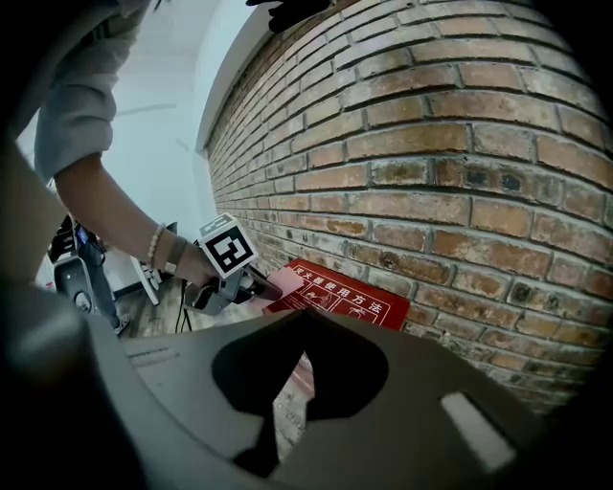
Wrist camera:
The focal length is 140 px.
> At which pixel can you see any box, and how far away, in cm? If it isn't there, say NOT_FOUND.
(340, 299), 30.3 centimetres
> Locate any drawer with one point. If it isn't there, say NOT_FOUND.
NOT_FOUND
